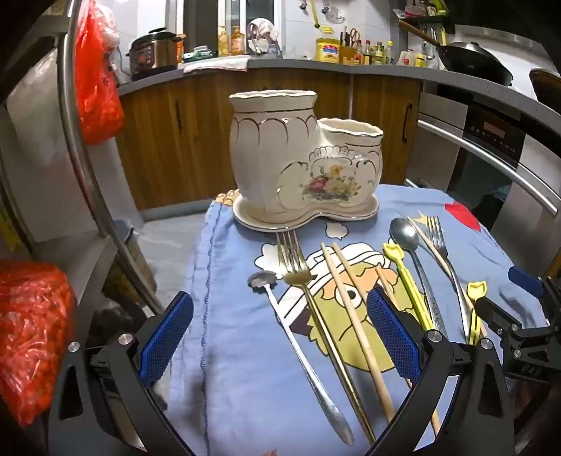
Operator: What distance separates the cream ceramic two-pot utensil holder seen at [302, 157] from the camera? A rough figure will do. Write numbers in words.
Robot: Seven inches
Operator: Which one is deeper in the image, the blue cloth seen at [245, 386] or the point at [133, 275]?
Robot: The point at [133, 275]
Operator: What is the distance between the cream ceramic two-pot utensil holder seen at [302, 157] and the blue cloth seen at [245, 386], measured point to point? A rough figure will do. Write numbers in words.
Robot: Seven inches
